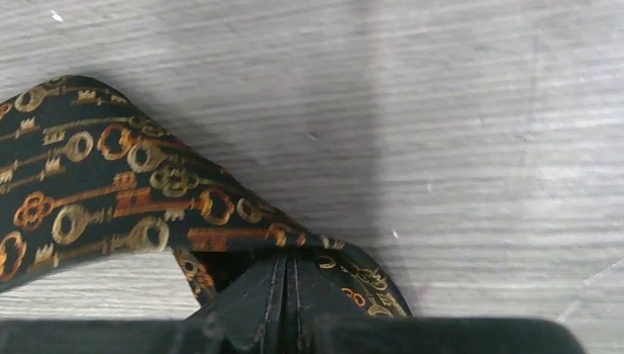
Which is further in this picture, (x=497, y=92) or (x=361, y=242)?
(x=361, y=242)

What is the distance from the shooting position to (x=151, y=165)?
12.8 centimetres

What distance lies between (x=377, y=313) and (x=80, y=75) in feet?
0.420

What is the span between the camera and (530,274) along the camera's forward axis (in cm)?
13.8

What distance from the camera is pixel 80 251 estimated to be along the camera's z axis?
123mm

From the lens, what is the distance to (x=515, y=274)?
0.139 meters

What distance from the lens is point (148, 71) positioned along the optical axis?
14.3 centimetres

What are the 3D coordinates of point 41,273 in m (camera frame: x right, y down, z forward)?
(-0.080, 0.029, 0.124)

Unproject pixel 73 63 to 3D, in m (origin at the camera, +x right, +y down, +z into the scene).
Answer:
(-0.081, -0.039, 0.147)

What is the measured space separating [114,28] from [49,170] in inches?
1.96

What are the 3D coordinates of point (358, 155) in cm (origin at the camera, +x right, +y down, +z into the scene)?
(1.4, -0.7, 13.8)

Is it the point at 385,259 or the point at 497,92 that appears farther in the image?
the point at 385,259

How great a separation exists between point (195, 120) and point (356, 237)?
0.066m

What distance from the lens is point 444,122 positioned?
0.130 metres

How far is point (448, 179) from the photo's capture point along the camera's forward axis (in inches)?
5.30

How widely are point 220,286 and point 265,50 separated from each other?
79 mm

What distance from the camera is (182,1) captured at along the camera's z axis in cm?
13.4

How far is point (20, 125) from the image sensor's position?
5.54 inches

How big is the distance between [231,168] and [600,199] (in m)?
0.112

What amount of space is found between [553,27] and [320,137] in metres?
0.069
